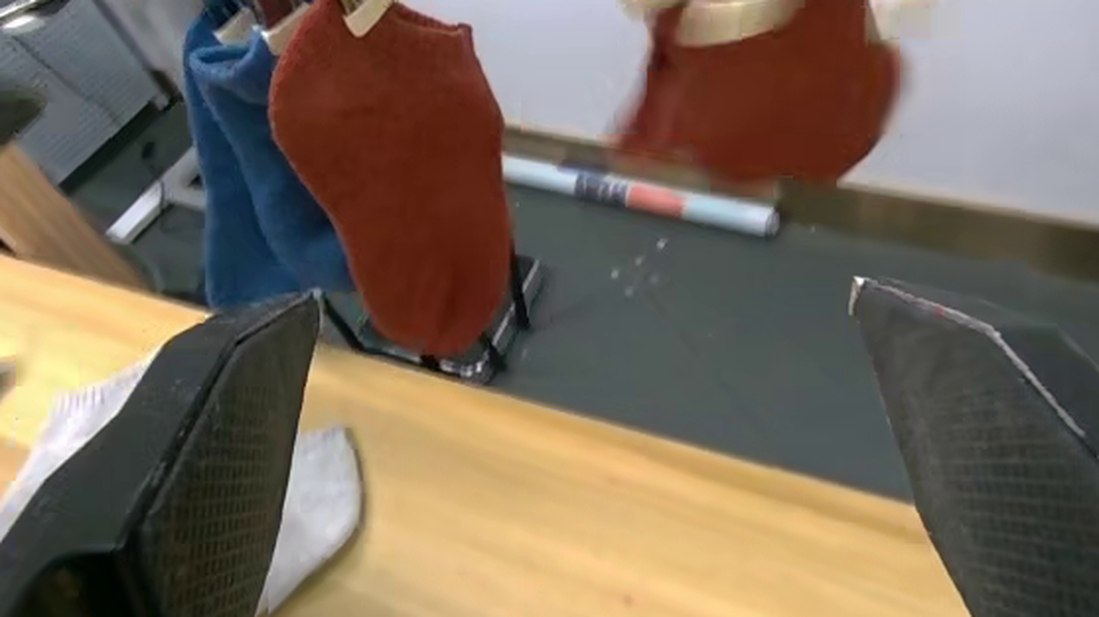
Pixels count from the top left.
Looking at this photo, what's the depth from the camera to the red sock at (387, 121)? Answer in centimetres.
29.1 centimetres.
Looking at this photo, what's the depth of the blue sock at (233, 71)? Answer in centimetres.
28.5 centimetres.
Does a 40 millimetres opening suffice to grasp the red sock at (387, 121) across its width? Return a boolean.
False
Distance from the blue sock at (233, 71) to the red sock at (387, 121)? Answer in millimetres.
59 millimetres.
